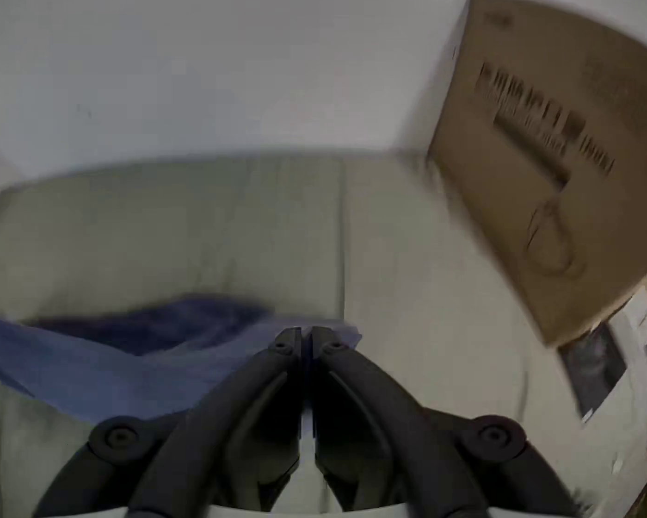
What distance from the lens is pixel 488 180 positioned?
0.475 metres

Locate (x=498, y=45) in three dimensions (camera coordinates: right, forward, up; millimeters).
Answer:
(372, 332, 411)

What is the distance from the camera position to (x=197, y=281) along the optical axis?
0.344 metres

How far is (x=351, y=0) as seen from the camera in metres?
0.337

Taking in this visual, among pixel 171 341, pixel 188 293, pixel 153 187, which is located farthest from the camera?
pixel 153 187

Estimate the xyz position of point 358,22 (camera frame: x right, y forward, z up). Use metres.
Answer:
(0.081, 0.380, 0.468)

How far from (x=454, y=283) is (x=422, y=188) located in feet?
0.807

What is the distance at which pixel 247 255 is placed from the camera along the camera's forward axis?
38.2 cm

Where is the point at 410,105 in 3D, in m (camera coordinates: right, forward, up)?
(0.227, 0.558, 0.375)

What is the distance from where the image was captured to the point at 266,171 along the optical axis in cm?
51.4

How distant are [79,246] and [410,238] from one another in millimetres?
600

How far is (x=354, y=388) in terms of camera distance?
2.86 inches

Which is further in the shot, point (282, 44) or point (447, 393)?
point (282, 44)

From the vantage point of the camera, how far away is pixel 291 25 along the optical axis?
366 mm

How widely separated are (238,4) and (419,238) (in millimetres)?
555

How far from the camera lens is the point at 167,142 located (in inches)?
20.23

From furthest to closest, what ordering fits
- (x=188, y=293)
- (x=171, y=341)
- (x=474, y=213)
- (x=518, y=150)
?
(x=474, y=213) → (x=518, y=150) → (x=188, y=293) → (x=171, y=341)

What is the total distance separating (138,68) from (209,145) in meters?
0.256

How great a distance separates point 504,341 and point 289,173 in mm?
502

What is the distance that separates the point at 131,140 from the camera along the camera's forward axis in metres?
0.481

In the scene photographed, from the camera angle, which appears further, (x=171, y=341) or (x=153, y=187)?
(x=153, y=187)

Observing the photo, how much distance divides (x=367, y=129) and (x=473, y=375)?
22.54 inches

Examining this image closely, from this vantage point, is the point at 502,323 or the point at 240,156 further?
the point at 240,156
